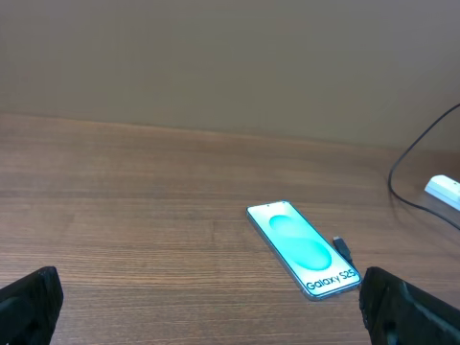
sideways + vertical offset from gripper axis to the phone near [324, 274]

Right 11.5 cm; down 16.6 cm.

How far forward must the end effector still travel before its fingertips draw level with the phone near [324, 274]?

17.5 cm.

